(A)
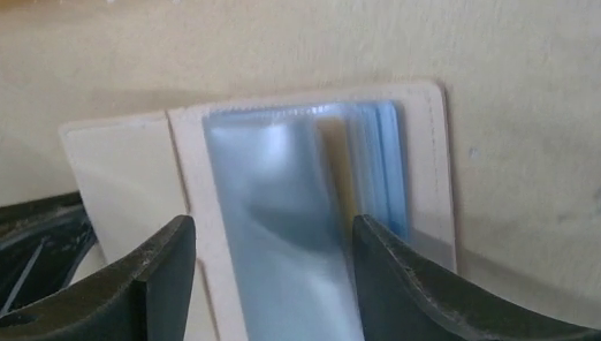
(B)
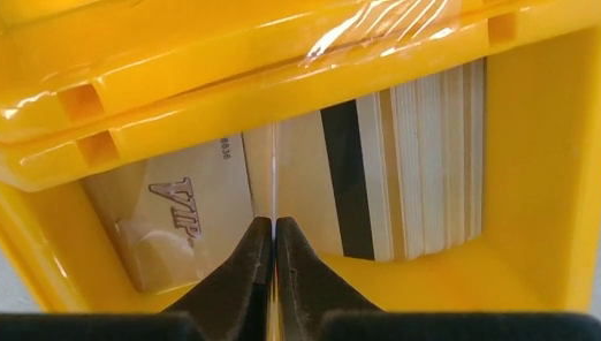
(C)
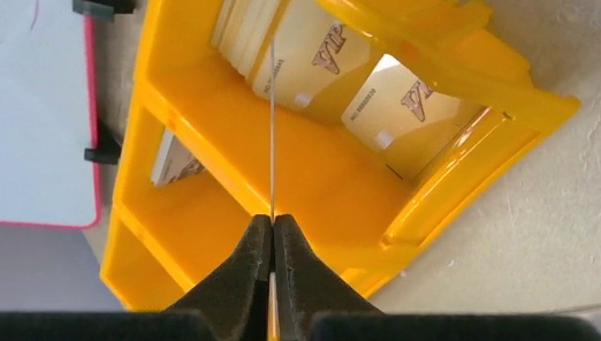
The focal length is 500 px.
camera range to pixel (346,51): 0.262 m
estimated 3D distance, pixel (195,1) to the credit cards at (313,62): 0.069 m
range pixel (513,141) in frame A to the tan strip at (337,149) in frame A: 0.050 m
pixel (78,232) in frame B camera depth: 0.168 m
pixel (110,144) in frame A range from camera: 0.203 m
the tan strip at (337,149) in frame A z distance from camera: 0.158 m
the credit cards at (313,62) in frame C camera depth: 0.268 m
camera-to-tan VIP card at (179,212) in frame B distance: 0.193 m
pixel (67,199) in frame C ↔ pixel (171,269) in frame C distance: 0.220 m
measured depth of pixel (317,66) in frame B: 0.102 m
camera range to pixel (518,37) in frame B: 0.109 m
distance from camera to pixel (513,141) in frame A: 0.137 m
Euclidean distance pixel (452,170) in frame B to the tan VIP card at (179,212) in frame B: 0.109 m
